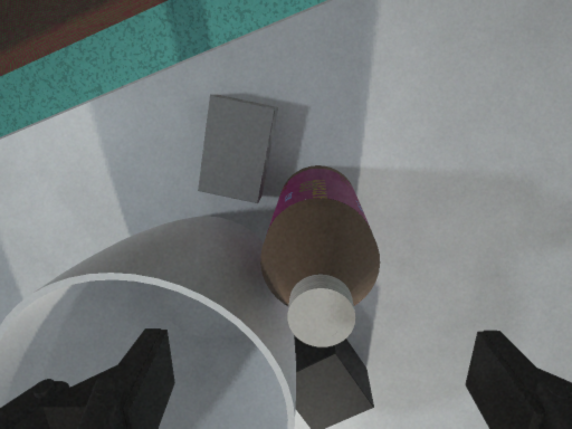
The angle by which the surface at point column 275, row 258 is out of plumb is 31°.
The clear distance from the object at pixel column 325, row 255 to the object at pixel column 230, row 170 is 1.6 centimetres.
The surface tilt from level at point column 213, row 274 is 88°.
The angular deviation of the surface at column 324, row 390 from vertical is 90°.
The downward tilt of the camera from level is 72°.
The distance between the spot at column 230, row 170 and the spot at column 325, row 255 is 15.1 centimetres.
